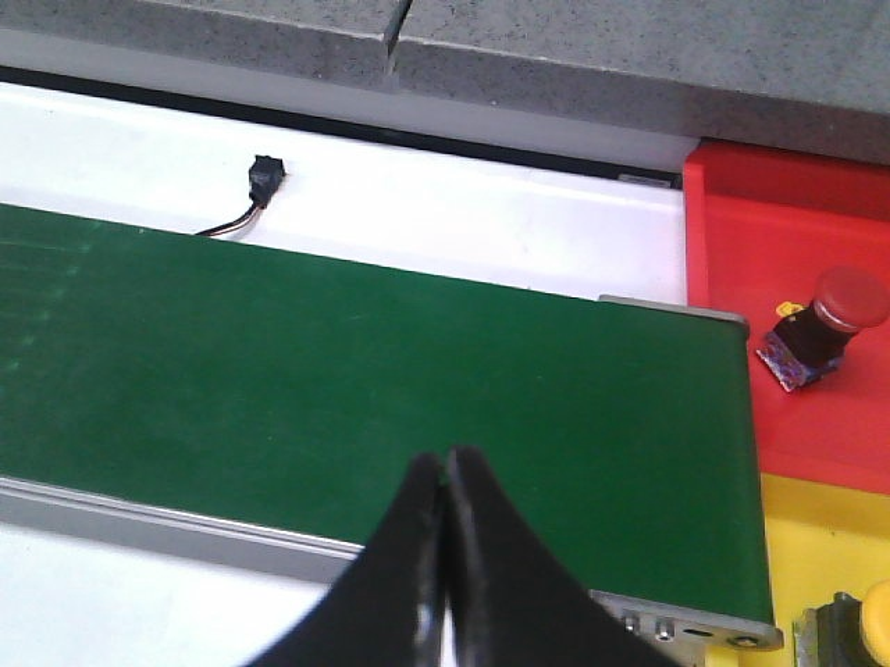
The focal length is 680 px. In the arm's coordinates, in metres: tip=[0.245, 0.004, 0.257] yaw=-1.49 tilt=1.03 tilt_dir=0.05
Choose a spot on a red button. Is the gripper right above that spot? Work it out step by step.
Red button: at (854, 298)
Where the gripper would land: below the image
Offset right in the image ~ 0.220 m
Offset up in the image ~ 0.184 m
Image right, in the arm's axes = (cos(yaw), sin(yaw)) = (cos(-1.49), sin(-1.49)) = (0.081, -0.997)
Image up, in the arm's axes = (-sin(yaw), cos(yaw)) = (0.997, 0.081)
Move = offset right * image right + offset up * image up = 0.220 * (0.081, -0.997) + 0.184 * (0.997, 0.081) = (0.201, -0.204) m
New position = tip + move = (0.245, 0.004) + (0.201, -0.204) = (0.446, -0.200) m
Length of the move = sqrt(0.201**2 + (-0.204)**2) = 0.286 m
Lined up (within 0.02 m)? 0.286 >= 0.02, so no
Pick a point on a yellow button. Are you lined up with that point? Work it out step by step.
Yellow button: at (876, 605)
Where the gripper would land: below the image
Offset right in the image ~ 0.175 m
Offset up in the image ~ 0.032 m
Image right, in the arm's axes = (cos(yaw), sin(yaw)) = (cos(-1.49), sin(-1.49)) = (0.081, -0.997)
Image up, in the arm's axes = (-sin(yaw), cos(yaw)) = (0.997, 0.081)
Move = offset right * image right + offset up * image up = 0.175 * (0.081, -0.997) + 0.032 * (0.997, 0.081) = (0.046, -0.172) m
New position = tip + move = (0.245, 0.004) + (0.046, -0.172) = (0.291, -0.168) m
Length of the move = sqrt(0.046**2 + (-0.172)**2) = 0.178 m
Lined up (within 0.02 m)? 0.178 >= 0.02, so no
